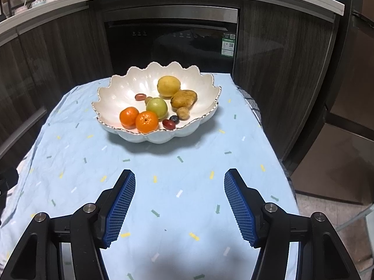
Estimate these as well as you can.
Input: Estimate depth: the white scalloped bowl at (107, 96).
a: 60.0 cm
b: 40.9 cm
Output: b: 40.9 cm
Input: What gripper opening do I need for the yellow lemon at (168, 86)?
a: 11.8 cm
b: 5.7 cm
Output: b: 5.7 cm
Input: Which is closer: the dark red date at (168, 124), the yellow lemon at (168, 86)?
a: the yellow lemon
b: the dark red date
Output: b: the dark red date
